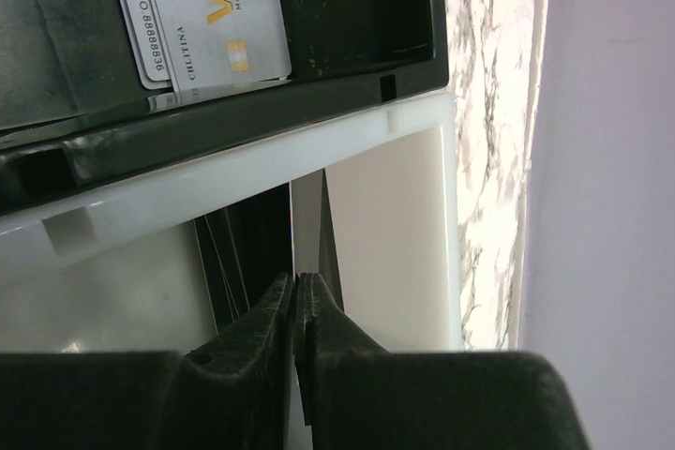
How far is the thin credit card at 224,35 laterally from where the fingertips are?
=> 2.8 centimetres left.
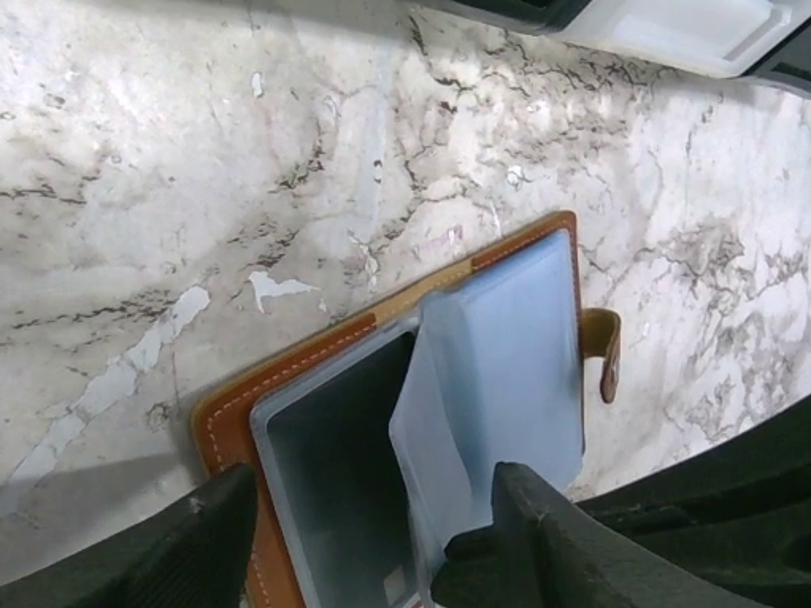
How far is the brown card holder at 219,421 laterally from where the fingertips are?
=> 3.5 centimetres left.
